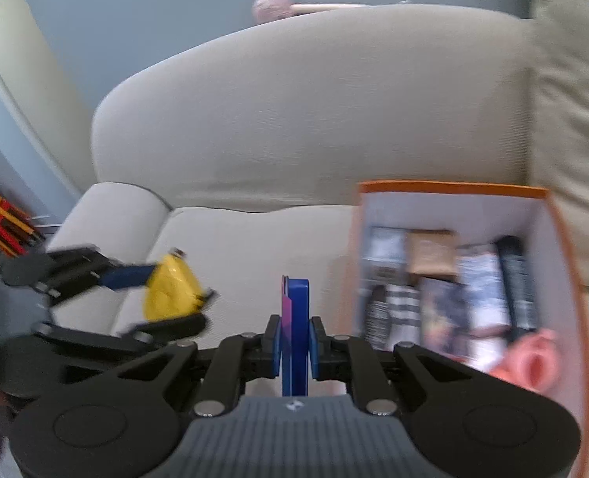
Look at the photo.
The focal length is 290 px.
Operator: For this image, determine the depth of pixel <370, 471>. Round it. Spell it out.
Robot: Four centimetres.
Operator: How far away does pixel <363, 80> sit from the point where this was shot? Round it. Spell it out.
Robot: Thirty-three centimetres.
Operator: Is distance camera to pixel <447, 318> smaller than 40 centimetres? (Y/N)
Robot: Y.
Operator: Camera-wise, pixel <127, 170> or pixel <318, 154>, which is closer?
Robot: Pixel <318, 154>.
